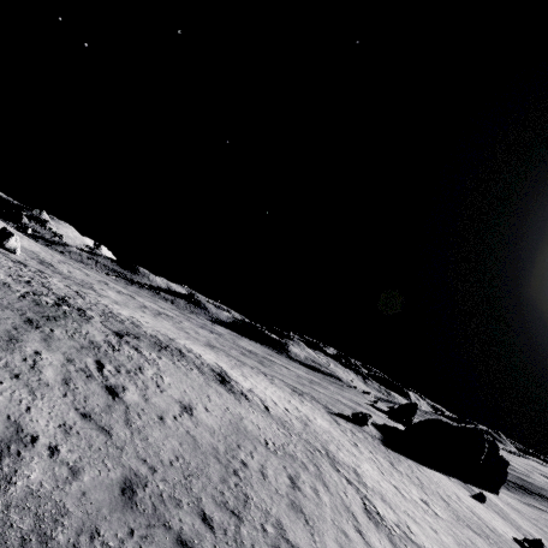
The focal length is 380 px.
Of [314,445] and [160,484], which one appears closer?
[160,484]

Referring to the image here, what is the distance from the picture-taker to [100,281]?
73.9 meters

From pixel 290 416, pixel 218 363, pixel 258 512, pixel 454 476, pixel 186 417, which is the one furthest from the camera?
pixel 454 476

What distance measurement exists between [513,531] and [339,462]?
29.5 meters

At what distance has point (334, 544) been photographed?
10.8m

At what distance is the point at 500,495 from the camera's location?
56.2m

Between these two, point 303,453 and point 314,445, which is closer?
point 303,453

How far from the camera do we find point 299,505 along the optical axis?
472 inches

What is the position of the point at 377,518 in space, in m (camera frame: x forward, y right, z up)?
(15.09, 4.47, -10.56)

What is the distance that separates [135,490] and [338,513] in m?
8.10

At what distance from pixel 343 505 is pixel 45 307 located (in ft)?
52.7

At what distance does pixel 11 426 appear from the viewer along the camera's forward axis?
8694mm

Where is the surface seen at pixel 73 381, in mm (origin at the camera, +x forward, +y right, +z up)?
(12301, -6082, -3443)

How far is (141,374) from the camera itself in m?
16.2

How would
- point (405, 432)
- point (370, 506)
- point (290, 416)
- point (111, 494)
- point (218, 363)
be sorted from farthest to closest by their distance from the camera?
point (405, 432), point (218, 363), point (290, 416), point (370, 506), point (111, 494)

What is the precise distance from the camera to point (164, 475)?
972 cm

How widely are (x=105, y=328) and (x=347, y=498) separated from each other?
14.7m

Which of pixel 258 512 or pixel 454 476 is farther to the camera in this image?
pixel 454 476

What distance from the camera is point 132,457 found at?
9827 millimetres

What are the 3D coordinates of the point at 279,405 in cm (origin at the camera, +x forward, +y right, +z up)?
(2579, 48, -926)

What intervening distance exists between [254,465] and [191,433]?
2.48 meters

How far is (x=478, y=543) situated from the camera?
833 inches

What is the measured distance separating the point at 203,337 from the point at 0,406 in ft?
173
